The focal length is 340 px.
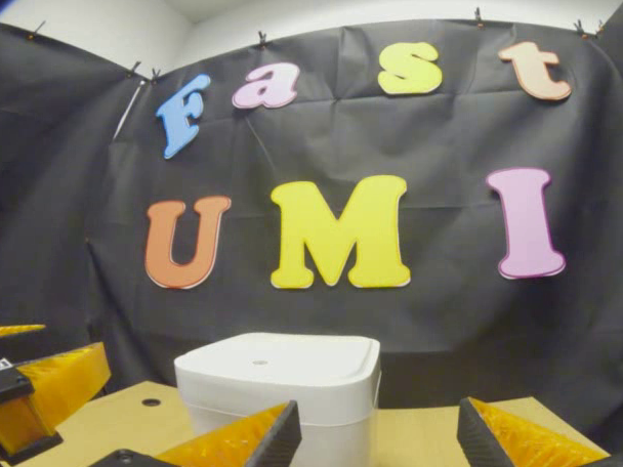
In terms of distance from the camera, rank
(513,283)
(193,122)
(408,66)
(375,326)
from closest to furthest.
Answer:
(513,283), (375,326), (408,66), (193,122)

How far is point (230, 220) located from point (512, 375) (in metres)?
0.86

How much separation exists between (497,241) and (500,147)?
0.27 metres

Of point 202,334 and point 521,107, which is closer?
point 521,107

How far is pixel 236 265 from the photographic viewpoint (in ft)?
2.82

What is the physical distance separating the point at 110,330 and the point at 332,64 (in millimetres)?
1218

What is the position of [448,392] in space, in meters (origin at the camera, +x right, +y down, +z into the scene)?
(0.313, 0.435, 0.650)

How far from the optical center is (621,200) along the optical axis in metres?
0.53

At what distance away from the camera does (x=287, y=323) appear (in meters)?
0.79

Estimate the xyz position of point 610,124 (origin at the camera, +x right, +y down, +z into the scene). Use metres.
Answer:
(0.753, -0.370, 0.553)

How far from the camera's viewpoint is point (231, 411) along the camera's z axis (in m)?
0.24

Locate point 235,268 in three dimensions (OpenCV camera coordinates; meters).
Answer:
(-0.206, 0.102, 0.857)

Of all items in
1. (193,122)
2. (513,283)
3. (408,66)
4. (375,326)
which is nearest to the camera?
(513,283)

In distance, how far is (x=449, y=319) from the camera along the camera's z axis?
0.66 meters

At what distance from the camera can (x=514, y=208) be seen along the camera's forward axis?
0.64m

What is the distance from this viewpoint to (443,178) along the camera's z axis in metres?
0.73

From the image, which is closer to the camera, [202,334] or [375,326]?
[375,326]

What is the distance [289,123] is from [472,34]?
2.234 ft

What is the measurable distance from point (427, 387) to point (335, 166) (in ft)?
2.18

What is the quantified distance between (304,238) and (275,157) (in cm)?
27.6

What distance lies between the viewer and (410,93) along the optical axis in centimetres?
80.8

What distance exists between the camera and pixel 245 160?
918 millimetres

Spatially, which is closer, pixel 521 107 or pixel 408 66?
pixel 521 107
